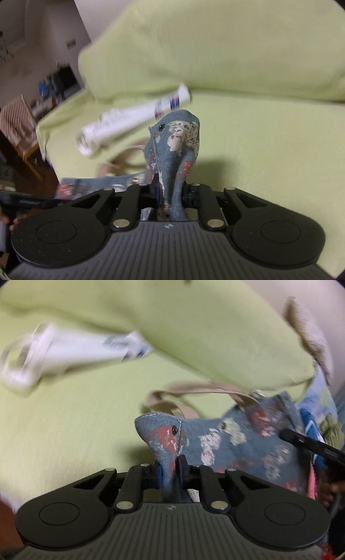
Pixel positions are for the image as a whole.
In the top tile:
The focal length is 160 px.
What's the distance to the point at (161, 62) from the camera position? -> approximately 58.0 cm
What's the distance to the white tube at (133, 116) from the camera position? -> approximately 52.4 cm
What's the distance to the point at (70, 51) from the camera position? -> approximately 206.4 cm
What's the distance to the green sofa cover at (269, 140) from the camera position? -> approximately 25.6 cm
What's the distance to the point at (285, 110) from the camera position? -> approximately 30.2 cm
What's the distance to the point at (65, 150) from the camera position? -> approximately 63.7 cm
